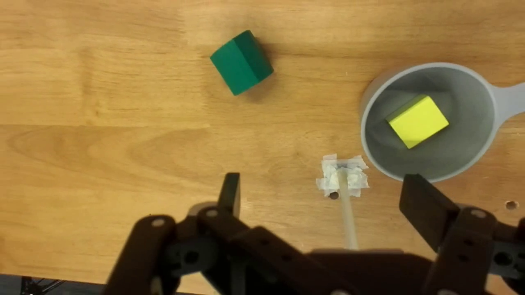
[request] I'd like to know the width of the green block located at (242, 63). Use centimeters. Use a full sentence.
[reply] To grasp the green block located at (242, 63), the gripper must open about 3.9 cm.
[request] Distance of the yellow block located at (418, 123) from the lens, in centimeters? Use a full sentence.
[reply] Along the camera's viewing axis, the yellow block located at (418, 123) is 22.2 cm out.
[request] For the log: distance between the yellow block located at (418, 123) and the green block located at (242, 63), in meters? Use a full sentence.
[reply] The green block located at (242, 63) lies at a distance from the yellow block located at (418, 123) of about 0.139 m.
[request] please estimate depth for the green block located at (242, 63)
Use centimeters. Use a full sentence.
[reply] The camera sees the green block located at (242, 63) at a depth of 23.0 cm.
